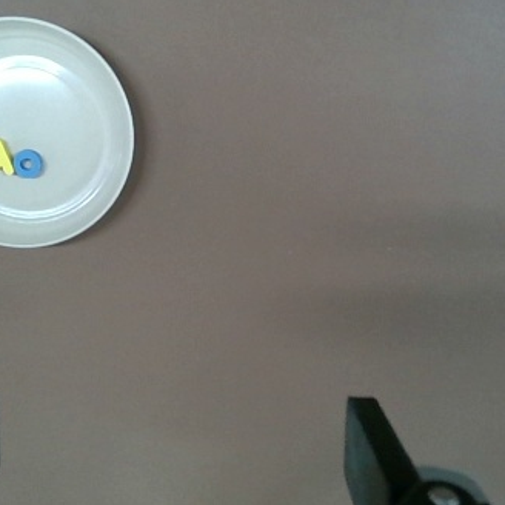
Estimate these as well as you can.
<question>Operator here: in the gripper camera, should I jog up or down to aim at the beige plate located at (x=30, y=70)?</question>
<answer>Up.</answer>
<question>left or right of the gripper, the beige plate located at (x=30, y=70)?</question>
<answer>Left.</answer>
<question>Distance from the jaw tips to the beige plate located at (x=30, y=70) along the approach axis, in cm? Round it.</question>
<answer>About 38 cm.</answer>
